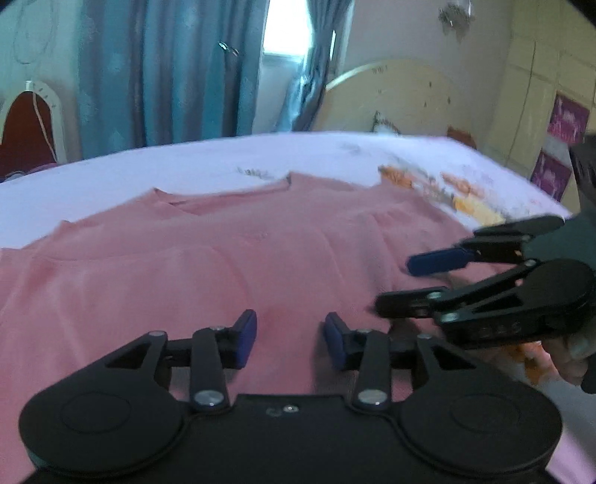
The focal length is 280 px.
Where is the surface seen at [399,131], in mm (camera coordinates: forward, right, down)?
(1634, 732, -815)

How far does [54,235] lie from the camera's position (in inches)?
7.96

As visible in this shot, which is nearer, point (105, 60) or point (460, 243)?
point (460, 243)

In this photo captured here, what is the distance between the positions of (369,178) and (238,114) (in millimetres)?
985

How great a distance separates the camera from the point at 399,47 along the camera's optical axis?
1310 mm

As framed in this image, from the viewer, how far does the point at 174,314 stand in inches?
6.28

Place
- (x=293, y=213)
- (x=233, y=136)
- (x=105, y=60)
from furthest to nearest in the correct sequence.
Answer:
(x=233, y=136) → (x=105, y=60) → (x=293, y=213)

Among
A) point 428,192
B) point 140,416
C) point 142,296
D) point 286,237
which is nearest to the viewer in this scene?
point 140,416

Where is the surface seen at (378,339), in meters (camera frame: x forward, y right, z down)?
(0.095, 0.032, 0.032)

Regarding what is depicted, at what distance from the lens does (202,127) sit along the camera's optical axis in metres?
1.178

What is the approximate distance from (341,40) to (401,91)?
1.752 ft

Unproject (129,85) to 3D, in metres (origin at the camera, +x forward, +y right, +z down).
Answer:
(0.876, -0.692, -0.716)

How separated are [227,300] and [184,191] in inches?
7.64

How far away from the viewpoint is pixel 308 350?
0.151 m

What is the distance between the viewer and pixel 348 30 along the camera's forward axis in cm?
116.0

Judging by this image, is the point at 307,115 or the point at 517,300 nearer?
the point at 517,300

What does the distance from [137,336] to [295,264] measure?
123 mm

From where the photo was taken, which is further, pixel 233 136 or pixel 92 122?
pixel 233 136

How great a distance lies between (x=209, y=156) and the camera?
16.07 inches

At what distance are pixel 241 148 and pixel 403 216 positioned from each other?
0.964 ft

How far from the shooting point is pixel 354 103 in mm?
1423

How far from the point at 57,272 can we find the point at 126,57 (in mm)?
1161

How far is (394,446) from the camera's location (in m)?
0.044
